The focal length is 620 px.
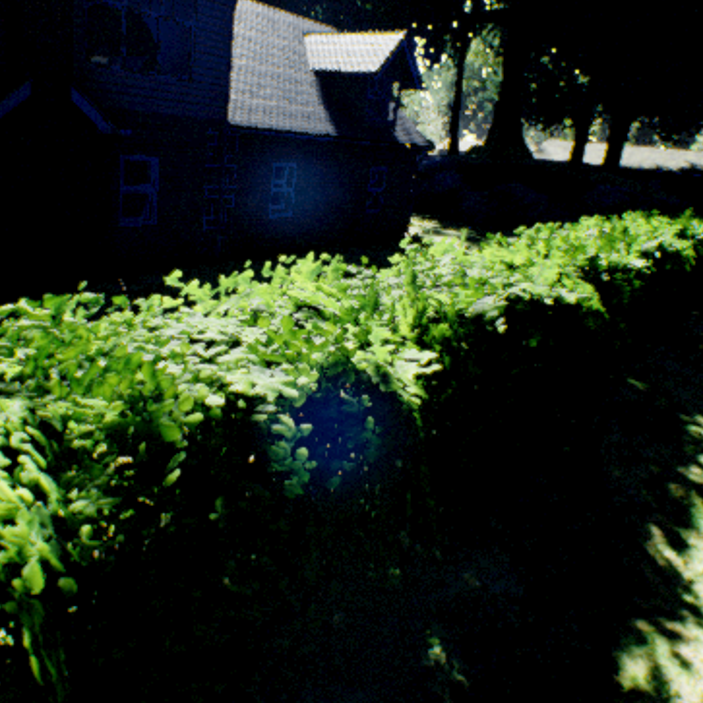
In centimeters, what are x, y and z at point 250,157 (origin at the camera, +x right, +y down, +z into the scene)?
(-276, -527, 1610)

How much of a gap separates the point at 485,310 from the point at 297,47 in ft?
60.6

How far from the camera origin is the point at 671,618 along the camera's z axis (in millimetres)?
5793

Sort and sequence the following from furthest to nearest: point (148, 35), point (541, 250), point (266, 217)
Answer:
1. point (148, 35)
2. point (266, 217)
3. point (541, 250)

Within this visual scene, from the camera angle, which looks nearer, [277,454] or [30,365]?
[30,365]

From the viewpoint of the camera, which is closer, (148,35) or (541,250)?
(541,250)

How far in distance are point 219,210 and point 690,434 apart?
1145 cm

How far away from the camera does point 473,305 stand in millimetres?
5855

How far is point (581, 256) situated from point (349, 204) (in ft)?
42.8

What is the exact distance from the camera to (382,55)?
759 inches

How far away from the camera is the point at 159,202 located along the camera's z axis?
46.3ft

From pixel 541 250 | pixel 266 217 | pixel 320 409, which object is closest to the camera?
pixel 320 409

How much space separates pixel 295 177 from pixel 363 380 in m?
14.6

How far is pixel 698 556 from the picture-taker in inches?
265

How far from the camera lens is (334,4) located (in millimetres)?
60482

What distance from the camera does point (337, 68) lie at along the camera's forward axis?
64.6 ft

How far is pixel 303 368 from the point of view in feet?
11.4

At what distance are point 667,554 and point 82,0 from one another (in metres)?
13.0

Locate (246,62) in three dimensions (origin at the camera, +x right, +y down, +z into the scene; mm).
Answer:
(-3147, -8622, 17481)

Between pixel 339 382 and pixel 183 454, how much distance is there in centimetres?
178

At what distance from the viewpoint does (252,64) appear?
17648mm

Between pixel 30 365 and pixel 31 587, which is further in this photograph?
pixel 30 365

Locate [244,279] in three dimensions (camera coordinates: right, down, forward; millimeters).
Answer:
(-867, -591, 4864)
